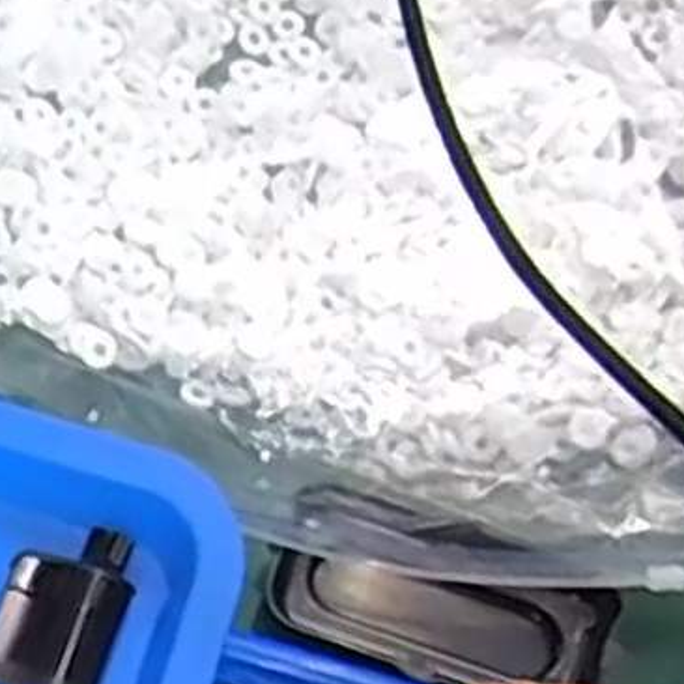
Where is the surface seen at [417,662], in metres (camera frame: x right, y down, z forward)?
(0.025, 0.105, 0.433)

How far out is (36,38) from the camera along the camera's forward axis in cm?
50.2

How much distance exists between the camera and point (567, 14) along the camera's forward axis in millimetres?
528

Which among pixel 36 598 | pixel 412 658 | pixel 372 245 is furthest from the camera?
pixel 372 245

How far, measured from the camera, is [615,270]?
0.476m

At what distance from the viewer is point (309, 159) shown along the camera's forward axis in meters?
0.499

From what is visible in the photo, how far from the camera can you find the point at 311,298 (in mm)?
473

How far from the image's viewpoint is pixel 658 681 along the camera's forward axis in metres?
0.455

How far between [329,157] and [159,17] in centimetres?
8.9

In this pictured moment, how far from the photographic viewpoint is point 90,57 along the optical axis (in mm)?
514

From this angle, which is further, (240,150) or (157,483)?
(240,150)

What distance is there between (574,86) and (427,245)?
86 mm

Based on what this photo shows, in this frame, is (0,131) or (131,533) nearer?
(131,533)

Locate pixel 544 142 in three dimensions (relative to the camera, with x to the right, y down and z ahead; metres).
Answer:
(0.074, -0.073, 0.508)

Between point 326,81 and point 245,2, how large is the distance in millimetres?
47

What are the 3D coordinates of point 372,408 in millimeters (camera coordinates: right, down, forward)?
(10, 23, 462)

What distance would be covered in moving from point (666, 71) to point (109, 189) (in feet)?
0.716

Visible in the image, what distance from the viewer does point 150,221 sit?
486 mm

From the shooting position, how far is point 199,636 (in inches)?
15.74

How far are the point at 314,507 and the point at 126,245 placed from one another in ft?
0.404

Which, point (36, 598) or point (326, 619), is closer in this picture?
point (36, 598)

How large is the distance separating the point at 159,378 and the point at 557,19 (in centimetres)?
21.0

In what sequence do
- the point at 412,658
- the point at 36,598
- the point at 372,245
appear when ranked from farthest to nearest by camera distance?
the point at 372,245 > the point at 412,658 > the point at 36,598
